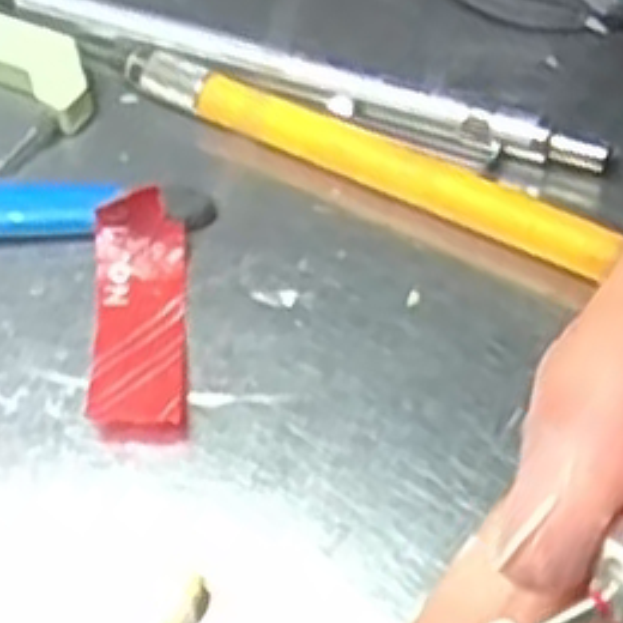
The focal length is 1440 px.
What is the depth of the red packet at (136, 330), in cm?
24.5
